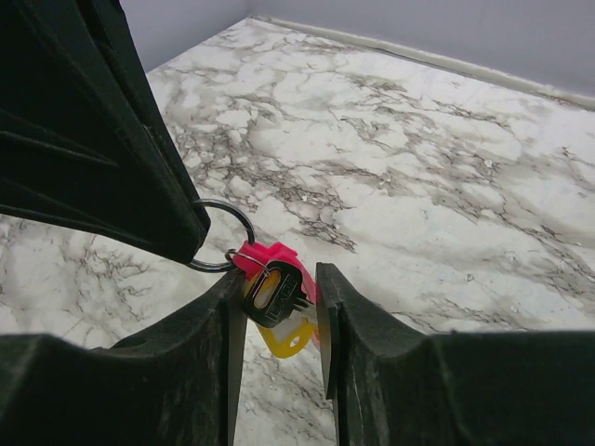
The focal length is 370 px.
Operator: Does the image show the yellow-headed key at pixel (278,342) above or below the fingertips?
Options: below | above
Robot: below
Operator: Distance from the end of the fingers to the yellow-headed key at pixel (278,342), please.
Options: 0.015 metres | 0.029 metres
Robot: 0.029 metres
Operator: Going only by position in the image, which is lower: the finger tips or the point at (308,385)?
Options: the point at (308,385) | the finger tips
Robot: the point at (308,385)
